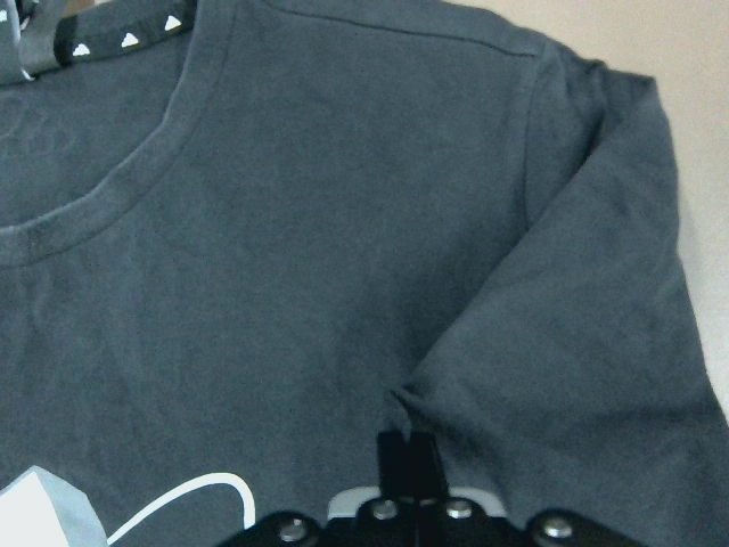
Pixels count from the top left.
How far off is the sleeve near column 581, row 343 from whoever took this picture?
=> About 17.5 cm from the camera.
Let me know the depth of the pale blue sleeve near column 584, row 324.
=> I can't answer that: there isn't a pale blue sleeve in the photo.
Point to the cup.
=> The camera can't see the cup from here.
